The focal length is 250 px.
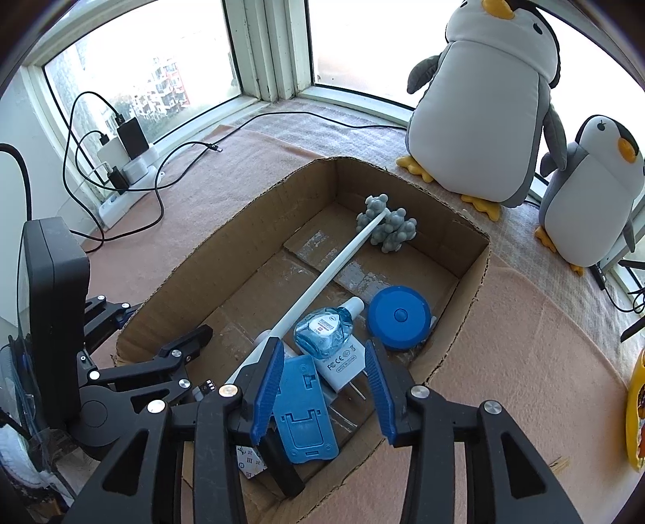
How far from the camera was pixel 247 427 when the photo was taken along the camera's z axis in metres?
0.064

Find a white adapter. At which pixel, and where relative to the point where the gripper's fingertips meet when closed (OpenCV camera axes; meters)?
[343,365], offset (0.012, 0.020, 0.029)

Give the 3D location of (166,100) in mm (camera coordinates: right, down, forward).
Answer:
(-296, -338, 306)

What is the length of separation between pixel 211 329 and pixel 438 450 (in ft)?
0.604

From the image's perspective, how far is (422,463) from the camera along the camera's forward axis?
4.7cm

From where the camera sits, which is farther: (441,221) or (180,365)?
(441,221)

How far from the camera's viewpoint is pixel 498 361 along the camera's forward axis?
6.83 inches

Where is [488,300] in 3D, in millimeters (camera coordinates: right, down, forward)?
(158, 19, 202)

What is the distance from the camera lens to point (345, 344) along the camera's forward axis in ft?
0.539

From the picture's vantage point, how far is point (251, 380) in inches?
3.30

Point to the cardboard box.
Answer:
(472, 278)

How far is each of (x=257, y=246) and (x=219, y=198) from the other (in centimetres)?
12.7

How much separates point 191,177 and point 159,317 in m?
0.249

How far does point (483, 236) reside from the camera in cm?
15.9

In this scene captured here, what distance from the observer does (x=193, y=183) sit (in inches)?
12.10

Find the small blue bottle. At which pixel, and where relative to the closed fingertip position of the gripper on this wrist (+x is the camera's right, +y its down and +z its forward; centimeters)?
(325, 333), offset (0.0, -0.4, 2.1)

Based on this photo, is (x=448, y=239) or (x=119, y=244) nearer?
(x=448, y=239)

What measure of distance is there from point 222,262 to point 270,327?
2.61 inches

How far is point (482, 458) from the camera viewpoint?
47mm

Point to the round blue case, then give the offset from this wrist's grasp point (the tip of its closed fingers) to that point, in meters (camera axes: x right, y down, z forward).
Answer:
(399, 317), offset (0.055, -0.009, 0.049)

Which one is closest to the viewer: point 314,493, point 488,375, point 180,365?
point 314,493
